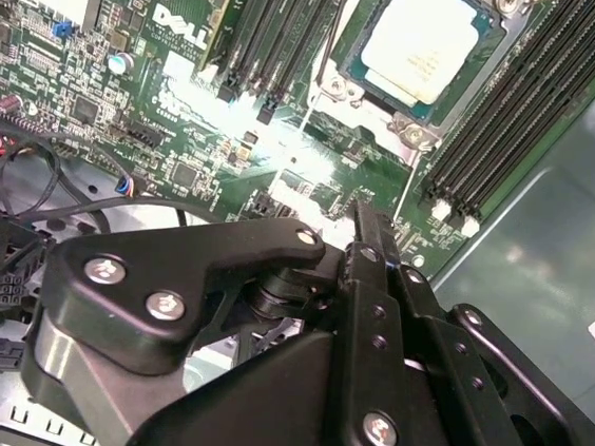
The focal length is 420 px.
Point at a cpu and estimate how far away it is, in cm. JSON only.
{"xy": [422, 46], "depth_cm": 19.1}
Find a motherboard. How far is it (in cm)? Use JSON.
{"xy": [159, 116], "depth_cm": 22.0}
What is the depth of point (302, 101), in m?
0.214
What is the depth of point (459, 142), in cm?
22.1
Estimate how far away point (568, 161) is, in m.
0.210
